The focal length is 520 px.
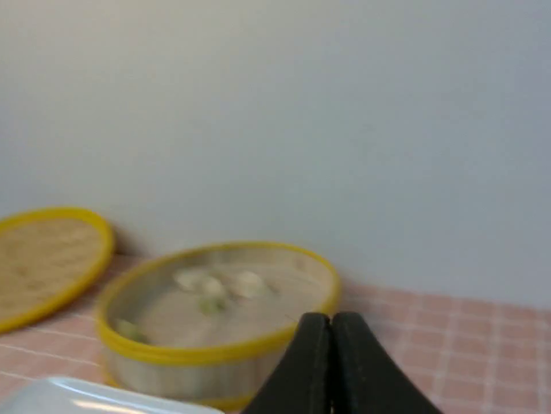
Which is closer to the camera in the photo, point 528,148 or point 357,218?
point 528,148

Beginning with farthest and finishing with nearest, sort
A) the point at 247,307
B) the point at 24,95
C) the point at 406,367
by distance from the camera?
1. the point at 24,95
2. the point at 247,307
3. the point at 406,367

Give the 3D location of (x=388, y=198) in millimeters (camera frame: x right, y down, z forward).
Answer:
(143, -11, 648)

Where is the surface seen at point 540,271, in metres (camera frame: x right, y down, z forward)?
(0.315, 0.077, 0.599)

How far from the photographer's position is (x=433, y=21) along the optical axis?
22.07 inches

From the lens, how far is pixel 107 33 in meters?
0.753

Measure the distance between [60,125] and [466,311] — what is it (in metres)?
0.662

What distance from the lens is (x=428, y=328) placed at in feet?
1.953

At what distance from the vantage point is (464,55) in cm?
55.6

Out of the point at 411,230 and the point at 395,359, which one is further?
the point at 411,230

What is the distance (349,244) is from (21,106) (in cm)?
57.1

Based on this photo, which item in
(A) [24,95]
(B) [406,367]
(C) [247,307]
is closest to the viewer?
(B) [406,367]

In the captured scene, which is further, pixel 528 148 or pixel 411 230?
pixel 411 230

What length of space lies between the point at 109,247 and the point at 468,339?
50.5 cm

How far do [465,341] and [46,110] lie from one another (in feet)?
2.301

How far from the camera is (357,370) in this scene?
0.087 meters

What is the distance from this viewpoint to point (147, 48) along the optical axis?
73.2cm

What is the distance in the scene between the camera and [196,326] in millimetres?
586

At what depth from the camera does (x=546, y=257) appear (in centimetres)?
59.1

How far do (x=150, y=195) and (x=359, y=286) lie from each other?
34.8cm

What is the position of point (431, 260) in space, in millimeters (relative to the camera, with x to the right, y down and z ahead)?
(199, 68, 652)

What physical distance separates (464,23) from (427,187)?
0.616ft

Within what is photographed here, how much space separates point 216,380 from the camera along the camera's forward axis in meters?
0.469
